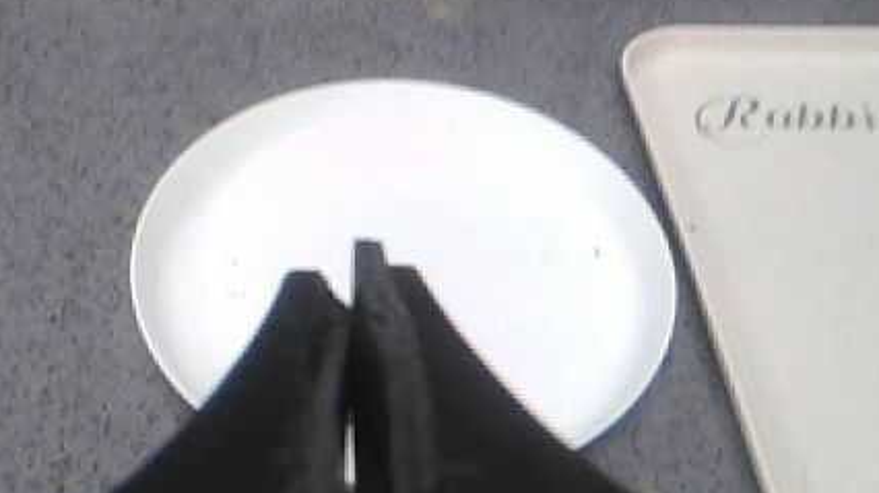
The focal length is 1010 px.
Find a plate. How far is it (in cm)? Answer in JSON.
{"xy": [539, 248], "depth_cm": 37.5}
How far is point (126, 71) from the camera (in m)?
0.461
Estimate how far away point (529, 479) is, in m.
0.074
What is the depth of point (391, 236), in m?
0.379
